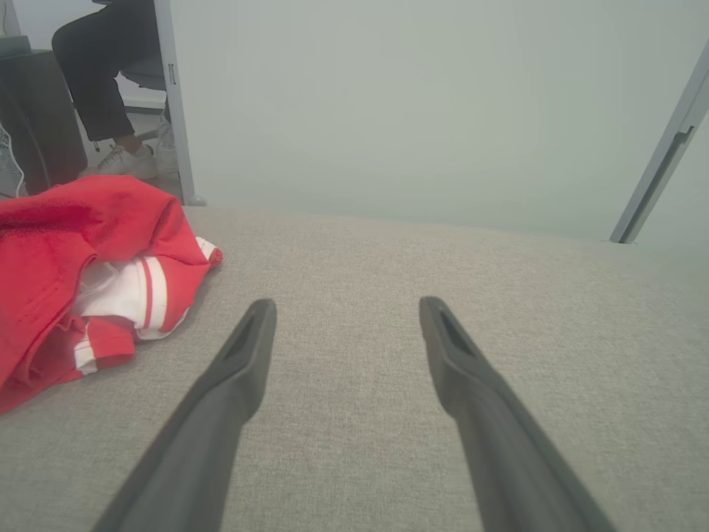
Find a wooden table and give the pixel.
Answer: not found
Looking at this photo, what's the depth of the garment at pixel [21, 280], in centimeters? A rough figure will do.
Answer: 22 centimetres
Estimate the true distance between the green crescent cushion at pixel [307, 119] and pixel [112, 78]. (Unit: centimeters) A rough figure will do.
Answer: not in view
